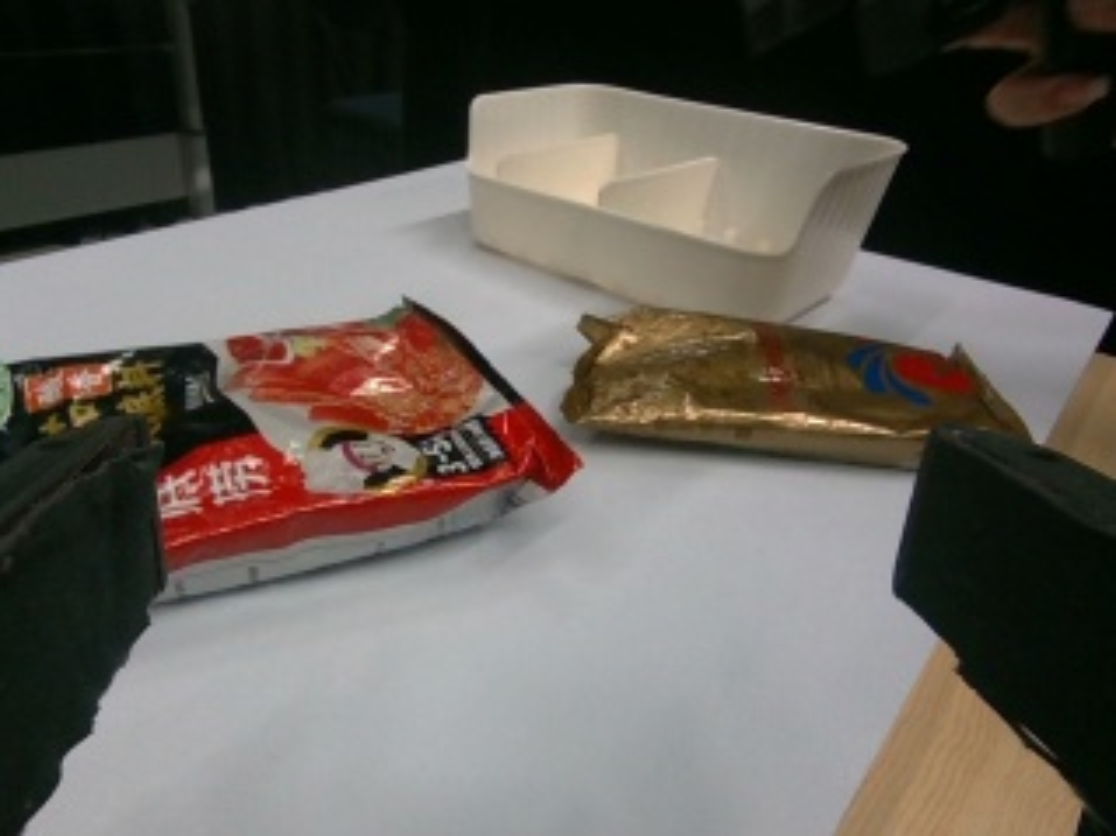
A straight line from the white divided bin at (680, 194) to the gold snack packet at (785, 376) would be 8.2 in long.
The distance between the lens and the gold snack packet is 12.6 in.
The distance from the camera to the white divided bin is 19.2 in.
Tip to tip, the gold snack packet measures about 7.3 in.
